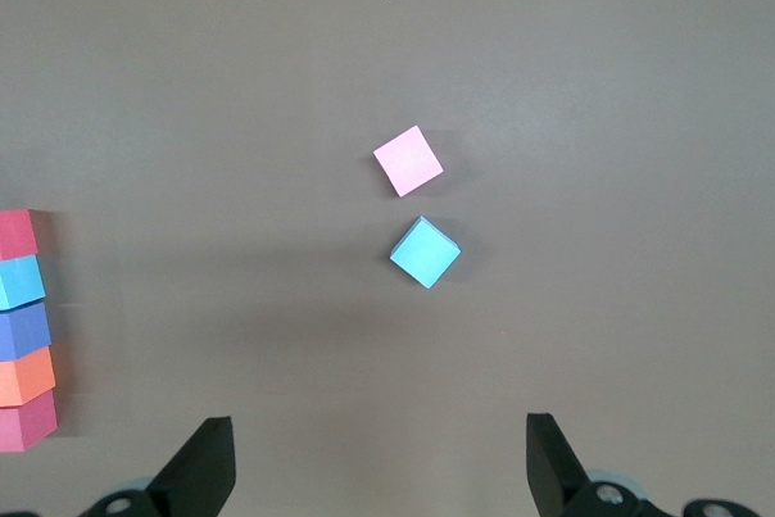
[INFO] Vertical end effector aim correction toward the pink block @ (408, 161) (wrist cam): Up
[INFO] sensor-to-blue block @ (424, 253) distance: 0.59 m
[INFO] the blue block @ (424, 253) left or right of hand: Right
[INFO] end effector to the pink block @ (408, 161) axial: 0.43 m
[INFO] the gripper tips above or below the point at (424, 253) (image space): Below
